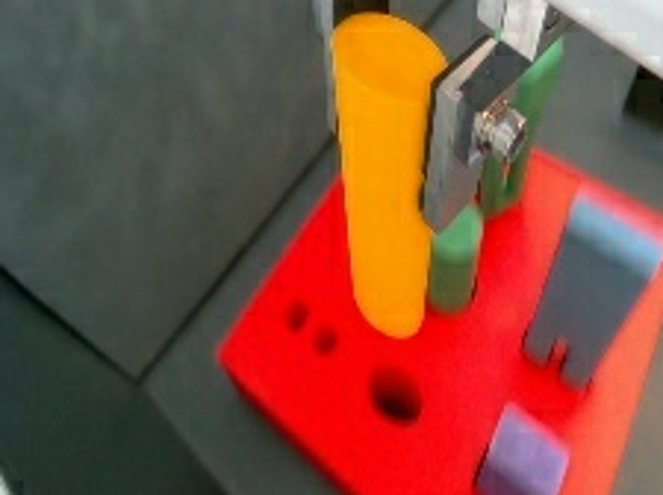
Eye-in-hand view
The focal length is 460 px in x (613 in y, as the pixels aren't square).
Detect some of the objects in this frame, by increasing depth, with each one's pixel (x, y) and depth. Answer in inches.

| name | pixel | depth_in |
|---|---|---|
| green plastic block | [458, 243] | 10.3 |
| green plastic block | [499, 190] | 12.3 |

